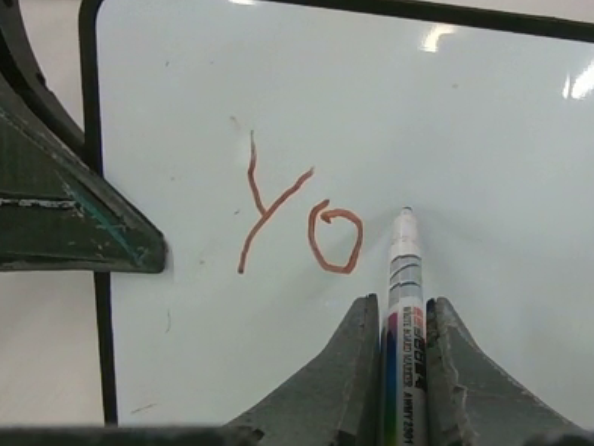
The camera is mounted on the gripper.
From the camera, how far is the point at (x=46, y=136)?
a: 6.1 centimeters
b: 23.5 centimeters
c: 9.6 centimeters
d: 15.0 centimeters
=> b
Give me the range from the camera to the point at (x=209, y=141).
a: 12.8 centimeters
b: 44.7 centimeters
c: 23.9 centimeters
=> c
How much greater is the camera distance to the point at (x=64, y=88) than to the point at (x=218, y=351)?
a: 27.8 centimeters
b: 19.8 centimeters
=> b
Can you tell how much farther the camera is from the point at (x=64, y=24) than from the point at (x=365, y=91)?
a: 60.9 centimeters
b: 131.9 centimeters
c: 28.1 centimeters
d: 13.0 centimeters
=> c
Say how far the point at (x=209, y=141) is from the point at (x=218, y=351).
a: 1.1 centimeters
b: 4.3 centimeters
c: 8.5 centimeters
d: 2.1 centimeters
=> c
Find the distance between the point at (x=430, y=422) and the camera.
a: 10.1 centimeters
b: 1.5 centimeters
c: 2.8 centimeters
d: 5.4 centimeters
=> a
